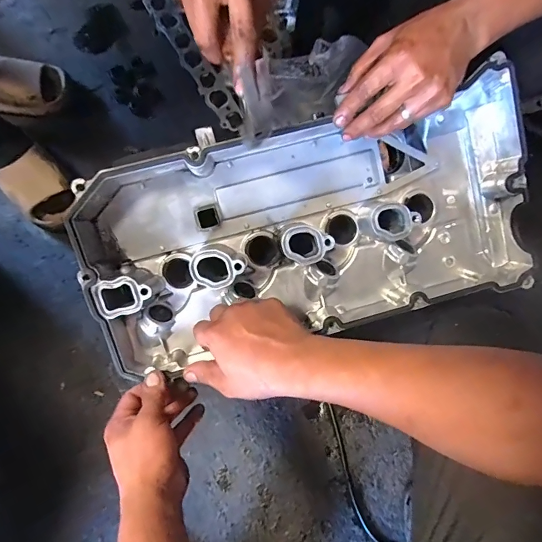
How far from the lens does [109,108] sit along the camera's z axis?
842mm

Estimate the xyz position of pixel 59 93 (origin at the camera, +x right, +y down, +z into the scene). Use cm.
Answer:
(-42.8, -36.2, 81.5)

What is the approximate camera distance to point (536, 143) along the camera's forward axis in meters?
0.762

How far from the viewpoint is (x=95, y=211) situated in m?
0.441

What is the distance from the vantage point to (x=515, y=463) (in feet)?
0.857

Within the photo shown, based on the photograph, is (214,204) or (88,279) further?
(214,204)

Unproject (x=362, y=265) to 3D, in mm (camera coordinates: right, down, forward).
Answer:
(112, -6, 456)

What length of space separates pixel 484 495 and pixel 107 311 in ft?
1.336

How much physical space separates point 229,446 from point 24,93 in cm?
78.4

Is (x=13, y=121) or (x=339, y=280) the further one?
(x=13, y=121)

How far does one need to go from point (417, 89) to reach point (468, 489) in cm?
37.2

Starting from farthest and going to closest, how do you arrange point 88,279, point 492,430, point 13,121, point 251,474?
1. point 13,121
2. point 251,474
3. point 88,279
4. point 492,430

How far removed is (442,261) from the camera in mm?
456

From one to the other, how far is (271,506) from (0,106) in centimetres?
90.0

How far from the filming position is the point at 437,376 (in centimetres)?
28.8

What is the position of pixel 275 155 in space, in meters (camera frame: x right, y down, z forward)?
(0.007, -0.134, 0.446)

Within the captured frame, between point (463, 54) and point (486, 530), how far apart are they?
437 mm

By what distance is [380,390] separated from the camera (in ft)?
1.004

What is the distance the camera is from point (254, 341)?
34.7cm

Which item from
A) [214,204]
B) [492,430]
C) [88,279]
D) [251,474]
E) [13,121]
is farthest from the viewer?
[13,121]

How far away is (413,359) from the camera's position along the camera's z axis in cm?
30.0

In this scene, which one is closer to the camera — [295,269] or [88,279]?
[88,279]

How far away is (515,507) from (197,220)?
42.3 cm
